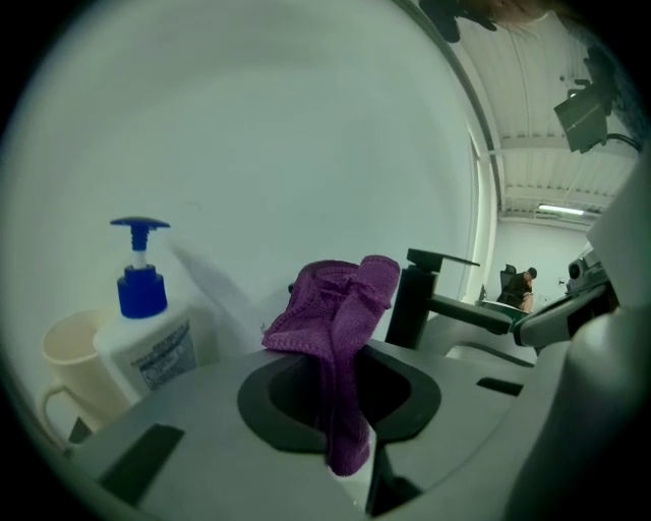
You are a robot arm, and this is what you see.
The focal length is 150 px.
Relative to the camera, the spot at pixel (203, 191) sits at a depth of 10.3 centimeters.
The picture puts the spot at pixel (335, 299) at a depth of 9.6 centimeters.
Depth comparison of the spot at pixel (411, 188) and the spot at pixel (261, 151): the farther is the spot at pixel (411, 188).
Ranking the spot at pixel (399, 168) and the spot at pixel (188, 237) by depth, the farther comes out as the spot at pixel (399, 168).
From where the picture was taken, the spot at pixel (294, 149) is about 13.6 centimeters away.
